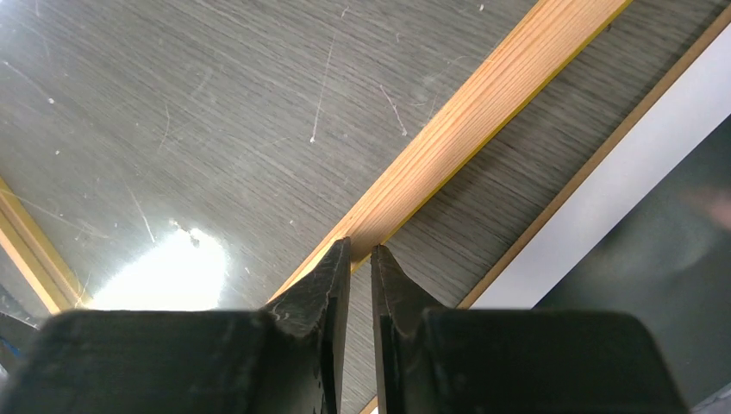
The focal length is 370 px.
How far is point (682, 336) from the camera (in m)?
0.121
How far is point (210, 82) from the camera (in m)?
0.188
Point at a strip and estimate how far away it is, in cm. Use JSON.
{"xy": [562, 23], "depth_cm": 10.8}
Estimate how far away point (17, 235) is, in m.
0.308
